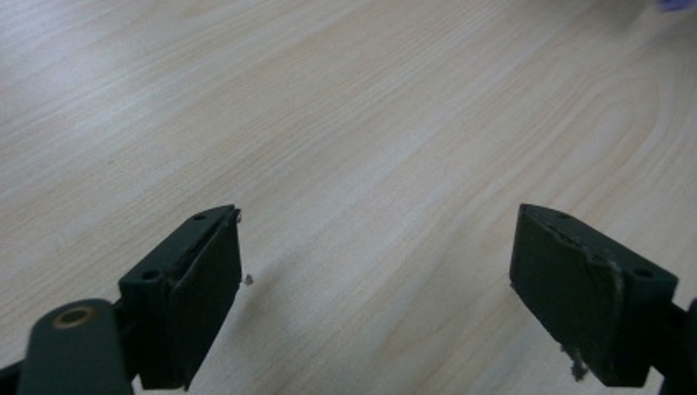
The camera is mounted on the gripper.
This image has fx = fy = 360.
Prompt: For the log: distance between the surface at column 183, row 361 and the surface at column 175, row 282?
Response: 15 millimeters

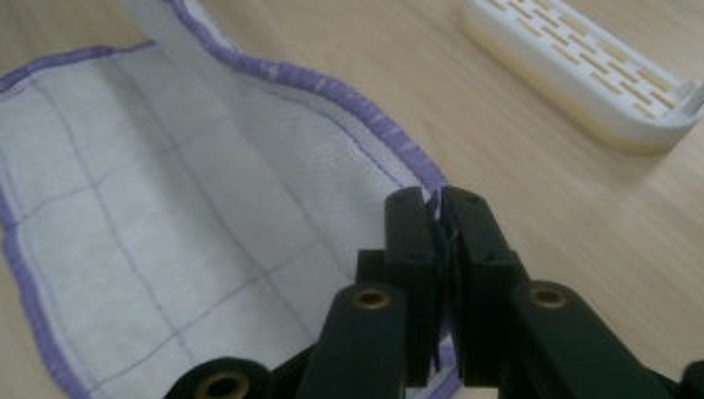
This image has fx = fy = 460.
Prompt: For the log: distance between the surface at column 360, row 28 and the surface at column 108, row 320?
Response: 223 millimeters

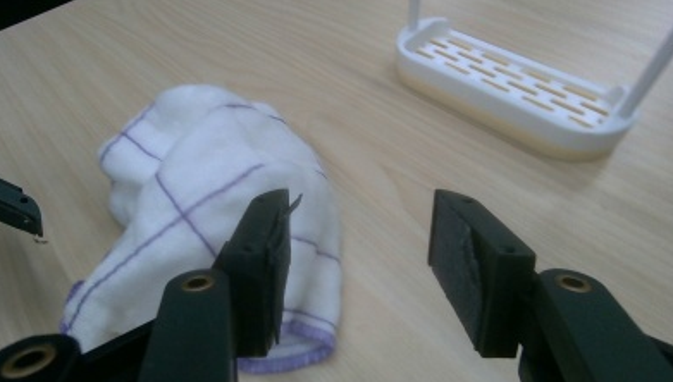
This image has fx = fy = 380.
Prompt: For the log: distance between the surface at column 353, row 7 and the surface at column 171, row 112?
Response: 249 millimeters

